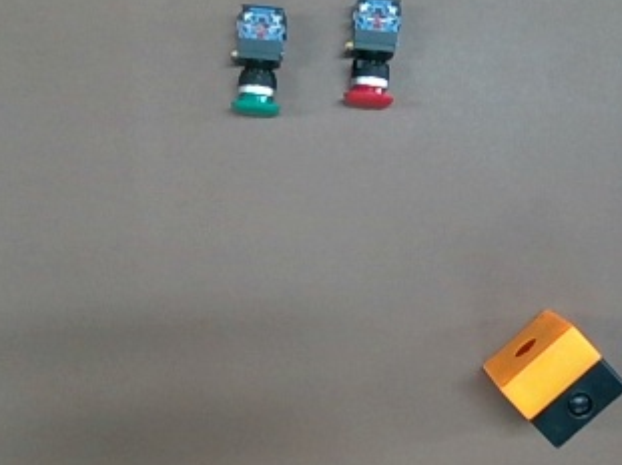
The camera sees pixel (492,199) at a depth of 63.3 centimetres.
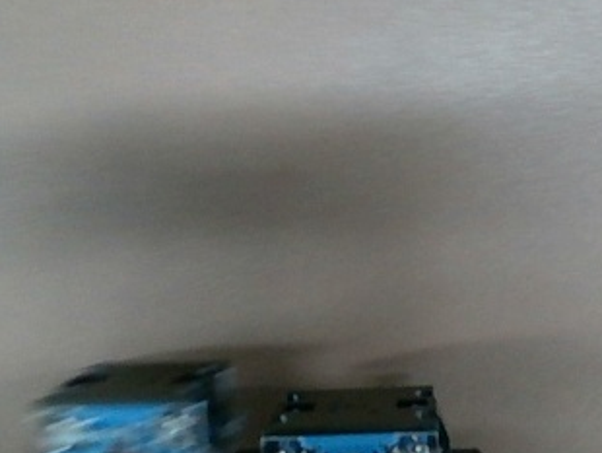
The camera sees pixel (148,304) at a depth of 18.3 centimetres.
